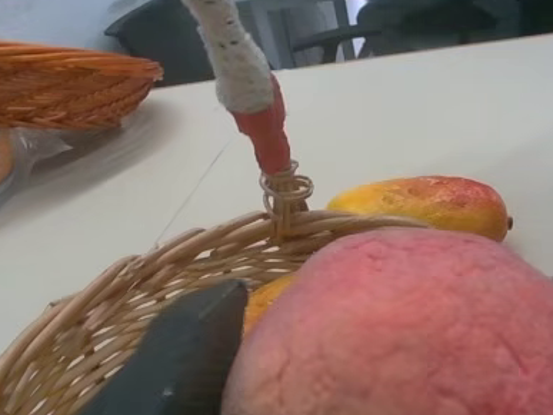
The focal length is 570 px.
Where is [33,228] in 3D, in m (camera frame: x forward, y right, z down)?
(0.530, -0.218, 0.020)

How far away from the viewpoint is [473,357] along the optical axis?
0.201ft

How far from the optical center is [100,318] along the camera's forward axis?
8.46 inches

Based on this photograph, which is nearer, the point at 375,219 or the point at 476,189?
the point at 375,219

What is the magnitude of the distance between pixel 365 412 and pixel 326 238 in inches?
6.83

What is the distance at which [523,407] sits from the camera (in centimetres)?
5.8

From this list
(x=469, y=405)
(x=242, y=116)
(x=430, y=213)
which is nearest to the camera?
(x=469, y=405)

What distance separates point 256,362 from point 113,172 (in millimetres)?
547

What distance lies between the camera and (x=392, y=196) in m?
0.331

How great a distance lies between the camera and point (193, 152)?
0.587 meters

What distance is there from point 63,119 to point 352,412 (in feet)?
1.884

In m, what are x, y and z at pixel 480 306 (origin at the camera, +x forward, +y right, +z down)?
(0.067, 0.025, 0.012)

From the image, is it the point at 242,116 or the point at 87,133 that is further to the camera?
the point at 87,133

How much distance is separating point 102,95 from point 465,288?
22.51 inches

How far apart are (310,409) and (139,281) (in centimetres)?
16.9

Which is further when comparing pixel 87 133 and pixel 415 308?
pixel 87 133

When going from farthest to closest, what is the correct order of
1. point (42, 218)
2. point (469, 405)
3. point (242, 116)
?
point (42, 218)
point (242, 116)
point (469, 405)

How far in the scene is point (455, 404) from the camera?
0.058 m

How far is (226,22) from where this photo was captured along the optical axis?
173 millimetres

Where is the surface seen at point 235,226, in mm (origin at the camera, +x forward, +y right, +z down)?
(233, -17, 8)

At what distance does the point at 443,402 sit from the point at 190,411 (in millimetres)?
30

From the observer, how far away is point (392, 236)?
85 mm

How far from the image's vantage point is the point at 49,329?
19.6cm
